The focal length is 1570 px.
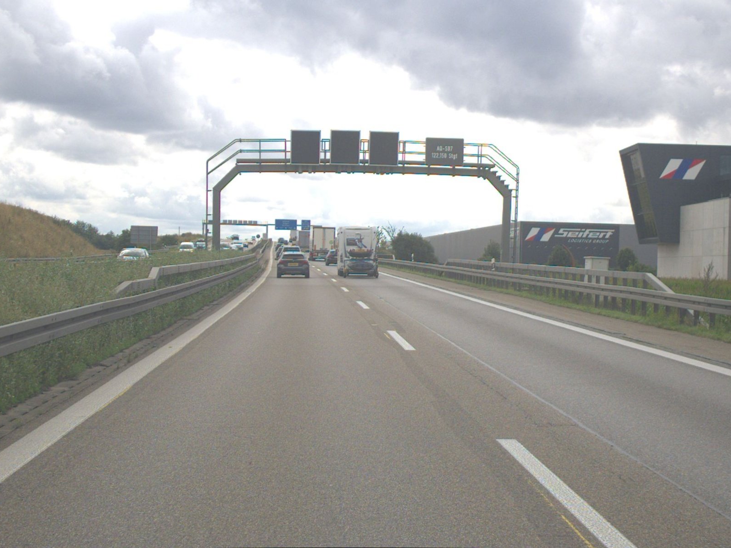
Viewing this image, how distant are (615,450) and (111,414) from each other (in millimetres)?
5025

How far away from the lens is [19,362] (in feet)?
49.8

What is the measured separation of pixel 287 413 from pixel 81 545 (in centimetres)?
698

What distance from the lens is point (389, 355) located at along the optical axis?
935 inches

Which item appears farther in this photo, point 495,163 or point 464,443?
point 495,163

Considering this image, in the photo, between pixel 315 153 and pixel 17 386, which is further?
pixel 315 153

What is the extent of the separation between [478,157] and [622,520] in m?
65.5

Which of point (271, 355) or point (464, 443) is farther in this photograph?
point (271, 355)

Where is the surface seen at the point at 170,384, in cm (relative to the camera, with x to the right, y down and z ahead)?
(-227, 128, 1820)

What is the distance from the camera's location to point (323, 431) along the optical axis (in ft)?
44.7

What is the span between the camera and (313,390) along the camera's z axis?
17516 millimetres

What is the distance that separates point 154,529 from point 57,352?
876 cm

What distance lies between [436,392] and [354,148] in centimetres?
5591

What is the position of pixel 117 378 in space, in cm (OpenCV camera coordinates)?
(-303, 127, 1901)

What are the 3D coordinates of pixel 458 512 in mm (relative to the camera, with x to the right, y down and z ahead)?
(555, 1423, 9422)

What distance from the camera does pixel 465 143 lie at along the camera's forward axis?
241 feet

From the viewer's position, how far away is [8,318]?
50.6ft

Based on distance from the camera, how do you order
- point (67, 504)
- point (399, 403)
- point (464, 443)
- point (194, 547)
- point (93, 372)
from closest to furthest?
point (194, 547)
point (67, 504)
point (464, 443)
point (399, 403)
point (93, 372)

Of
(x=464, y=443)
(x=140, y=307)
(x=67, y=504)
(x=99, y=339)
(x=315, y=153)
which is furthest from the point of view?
(x=315, y=153)

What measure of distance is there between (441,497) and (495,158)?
64983 mm

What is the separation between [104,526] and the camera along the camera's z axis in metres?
8.82

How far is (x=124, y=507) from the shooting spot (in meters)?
9.51

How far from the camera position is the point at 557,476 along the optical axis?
10987 millimetres
